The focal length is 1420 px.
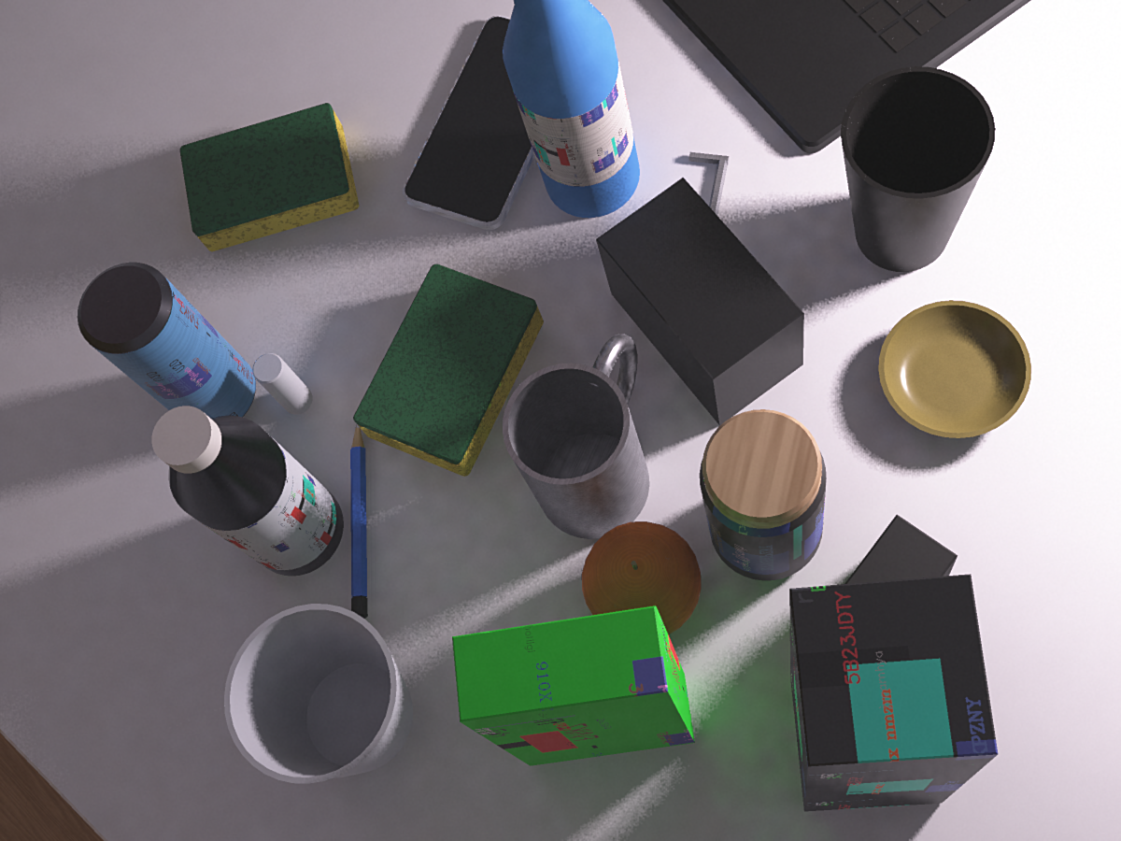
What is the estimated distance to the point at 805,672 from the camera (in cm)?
54.7

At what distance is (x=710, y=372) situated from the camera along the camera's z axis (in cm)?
74.7

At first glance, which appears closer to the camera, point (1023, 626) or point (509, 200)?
point (1023, 626)

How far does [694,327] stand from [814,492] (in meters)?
0.128

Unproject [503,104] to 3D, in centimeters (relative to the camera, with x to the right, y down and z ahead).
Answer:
(-3.6, -20.1, 90.2)

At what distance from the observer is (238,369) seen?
83.9cm

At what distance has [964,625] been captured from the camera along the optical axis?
54.3 centimetres

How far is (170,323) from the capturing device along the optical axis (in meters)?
0.749

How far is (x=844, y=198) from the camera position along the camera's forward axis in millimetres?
852

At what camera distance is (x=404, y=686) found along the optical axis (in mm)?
758

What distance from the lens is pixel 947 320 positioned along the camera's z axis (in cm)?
80.7

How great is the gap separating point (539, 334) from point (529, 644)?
0.931ft

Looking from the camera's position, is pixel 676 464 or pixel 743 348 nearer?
pixel 743 348

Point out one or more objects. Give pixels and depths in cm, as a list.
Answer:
- box [574, 687]: 60.2 cm
- can [163, 342]: 75.2 cm

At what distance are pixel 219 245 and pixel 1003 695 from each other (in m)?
0.540

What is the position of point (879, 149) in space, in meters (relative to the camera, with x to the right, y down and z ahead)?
(0.181, -0.153, 0.803)

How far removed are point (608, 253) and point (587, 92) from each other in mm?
88
